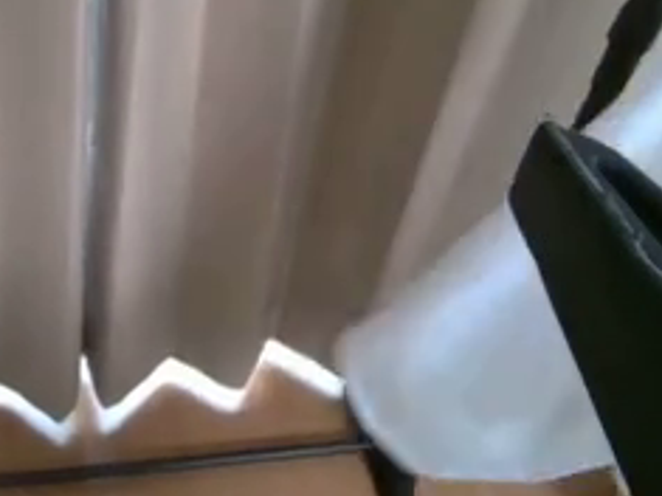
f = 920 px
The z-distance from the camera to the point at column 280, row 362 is 152 centimeters.
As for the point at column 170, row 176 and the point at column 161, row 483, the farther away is the point at column 161, row 483.
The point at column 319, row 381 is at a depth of 151 centimeters.
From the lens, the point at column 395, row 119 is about 113 centimeters away.
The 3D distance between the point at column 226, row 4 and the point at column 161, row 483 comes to 72 centimeters.
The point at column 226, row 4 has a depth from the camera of 95 centimeters.
